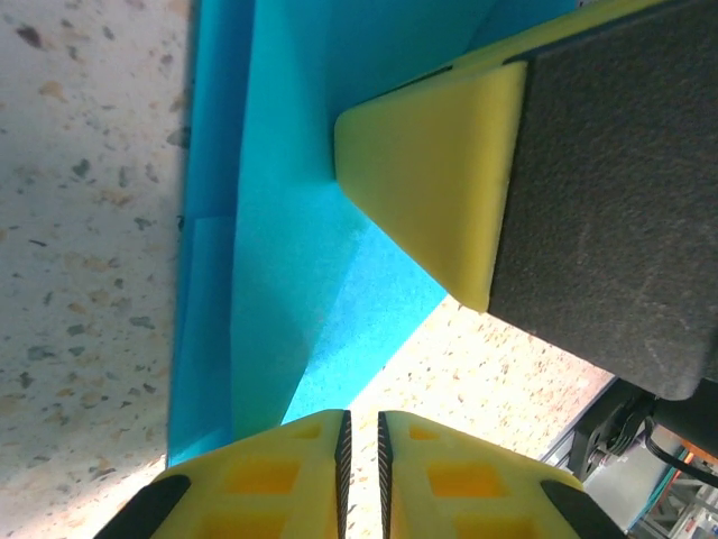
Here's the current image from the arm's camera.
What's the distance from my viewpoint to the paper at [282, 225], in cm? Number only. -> 8.5
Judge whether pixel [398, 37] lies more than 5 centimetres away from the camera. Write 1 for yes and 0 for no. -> 1
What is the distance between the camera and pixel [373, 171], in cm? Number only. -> 7.5
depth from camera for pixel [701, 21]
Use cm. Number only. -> 4.4
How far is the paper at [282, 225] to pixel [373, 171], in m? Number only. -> 0.021
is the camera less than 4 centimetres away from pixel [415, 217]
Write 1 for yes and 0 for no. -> 0
